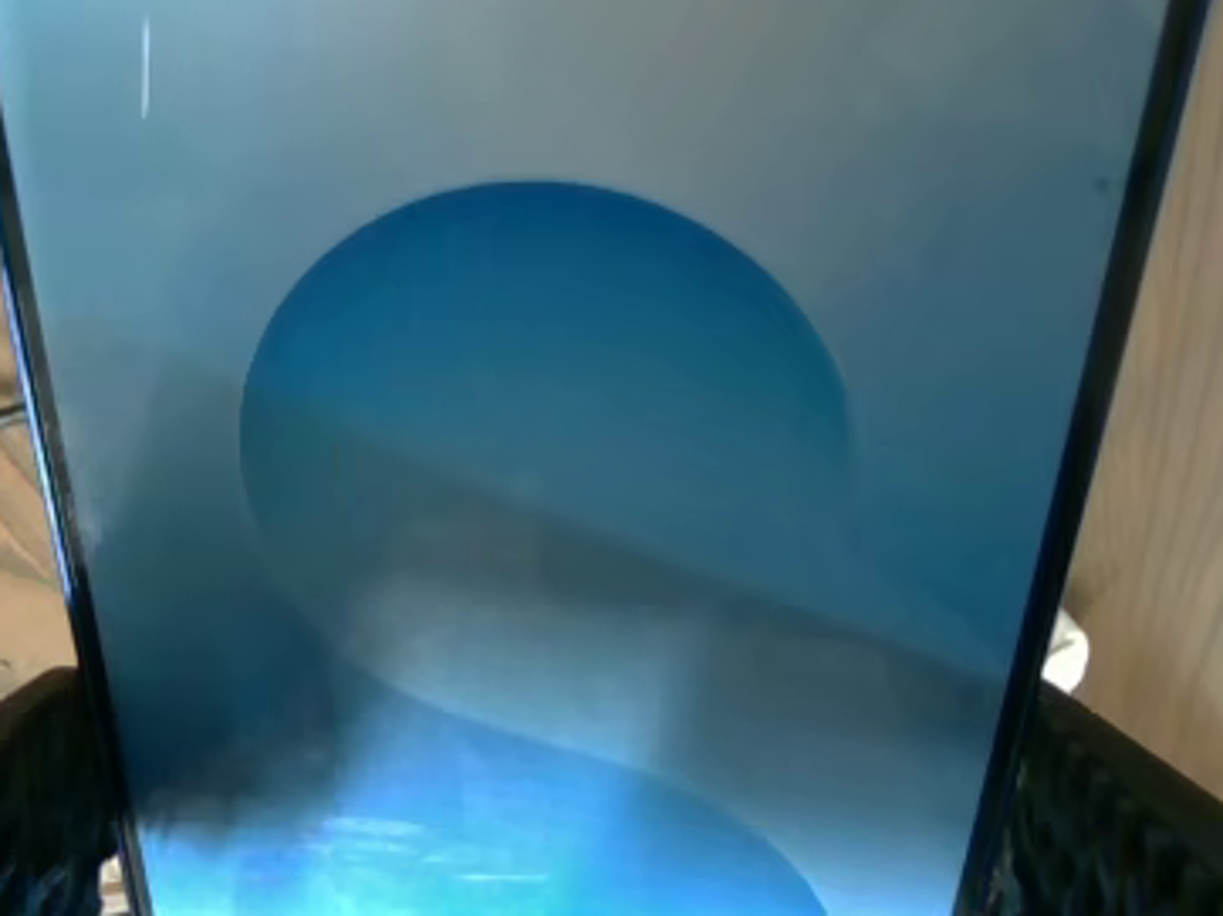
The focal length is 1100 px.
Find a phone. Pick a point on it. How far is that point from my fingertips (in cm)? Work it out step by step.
Where the fingertips would meet: pixel (548, 737), depth ≈ 9.5 cm
Phone: pixel (576, 82), depth ≈ 6.7 cm
Forward = object depth - fingertip depth = 6.7 - 9.5 = -2.8 cm
Right of the fingertips ≈ 0.2 cm
Down from the fingertips ≈ -5.0 cm
Distance = √(forward² + right² + down²) = √((-2.8)² + 0.2² + (-5.0)²) = 5.7 cm
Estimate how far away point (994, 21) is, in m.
0.064
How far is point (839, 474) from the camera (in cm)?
7.7
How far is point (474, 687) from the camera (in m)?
0.085
